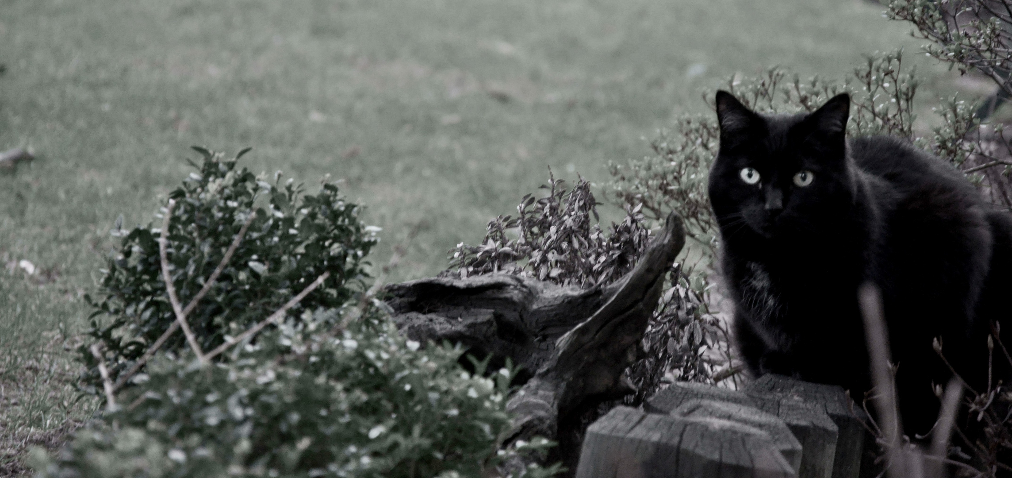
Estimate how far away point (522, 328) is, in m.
5.947
